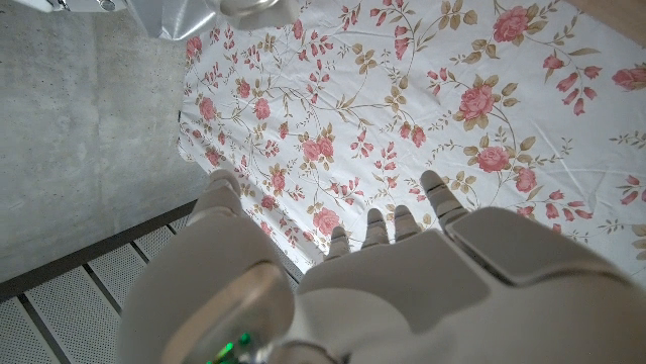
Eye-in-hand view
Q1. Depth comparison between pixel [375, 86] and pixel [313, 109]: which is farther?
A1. pixel [313, 109]

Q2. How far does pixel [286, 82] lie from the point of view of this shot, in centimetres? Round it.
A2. 64

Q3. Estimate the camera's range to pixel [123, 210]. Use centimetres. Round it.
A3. 119

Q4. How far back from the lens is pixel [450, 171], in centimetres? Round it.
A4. 49

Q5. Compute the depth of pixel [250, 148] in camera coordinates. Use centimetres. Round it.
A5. 77

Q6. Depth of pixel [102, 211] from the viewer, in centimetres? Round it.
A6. 109

